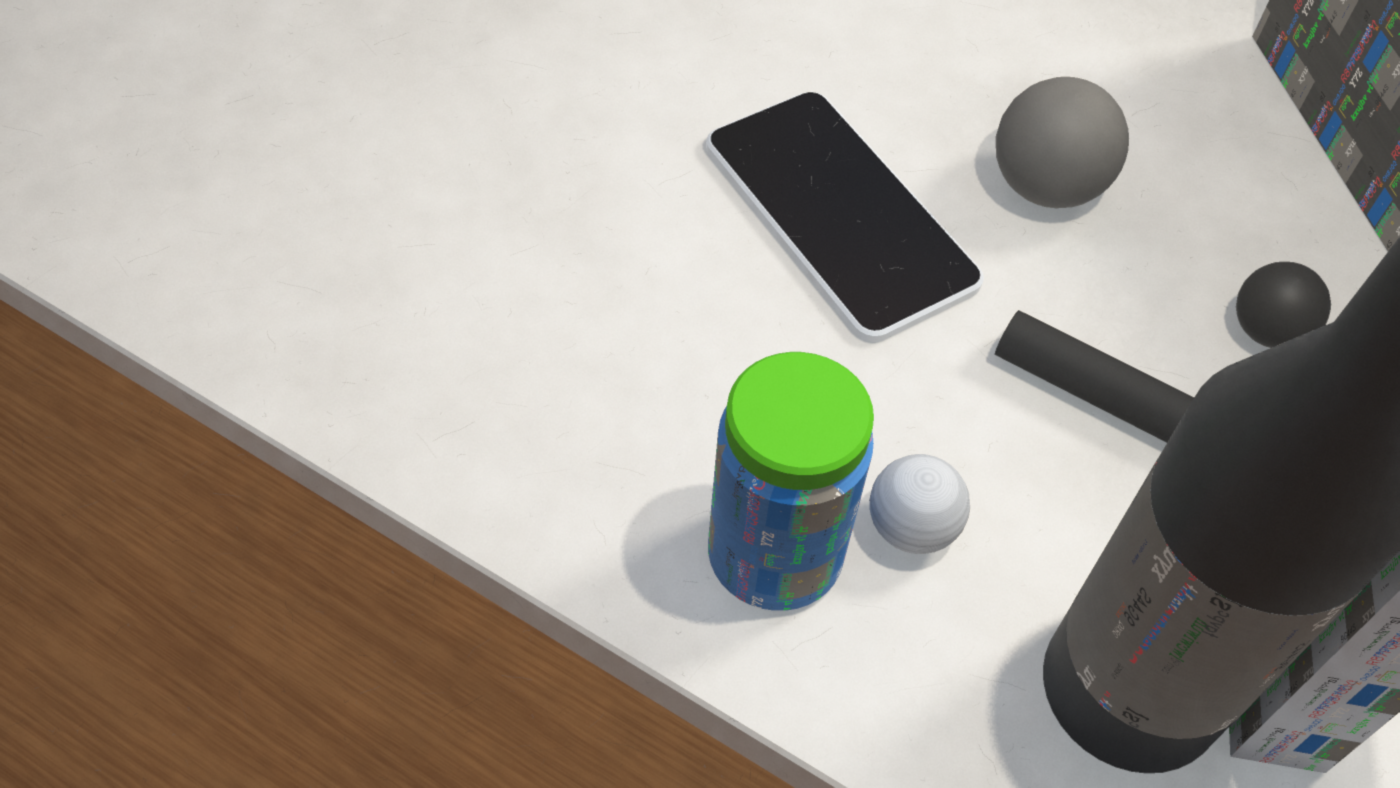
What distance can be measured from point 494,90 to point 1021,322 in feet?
1.041

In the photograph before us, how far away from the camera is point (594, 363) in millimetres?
673

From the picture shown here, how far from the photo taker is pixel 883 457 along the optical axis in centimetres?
64.9

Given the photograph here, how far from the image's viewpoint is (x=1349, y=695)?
0.511 m

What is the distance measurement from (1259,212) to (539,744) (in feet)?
2.692

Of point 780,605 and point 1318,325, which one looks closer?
point 780,605

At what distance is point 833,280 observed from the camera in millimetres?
696

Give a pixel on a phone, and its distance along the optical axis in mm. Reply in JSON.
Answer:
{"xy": [844, 216], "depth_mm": 720}

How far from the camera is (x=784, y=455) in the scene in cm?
51.0

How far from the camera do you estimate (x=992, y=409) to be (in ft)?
2.186

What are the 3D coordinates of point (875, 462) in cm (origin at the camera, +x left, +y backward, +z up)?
(-8.1, -64.7, -3.2)

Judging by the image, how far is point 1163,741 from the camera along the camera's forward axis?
54.0 centimetres

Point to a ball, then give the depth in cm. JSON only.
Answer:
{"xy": [919, 504], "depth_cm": 58.9}

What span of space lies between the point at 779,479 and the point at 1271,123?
0.436 metres

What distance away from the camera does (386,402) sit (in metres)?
0.656

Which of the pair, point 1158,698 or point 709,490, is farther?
point 709,490

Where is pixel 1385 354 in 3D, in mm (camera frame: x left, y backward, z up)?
(-182, -372, 10)

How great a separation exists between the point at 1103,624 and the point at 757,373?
0.519 ft

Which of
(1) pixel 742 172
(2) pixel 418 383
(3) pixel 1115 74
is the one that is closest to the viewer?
(2) pixel 418 383
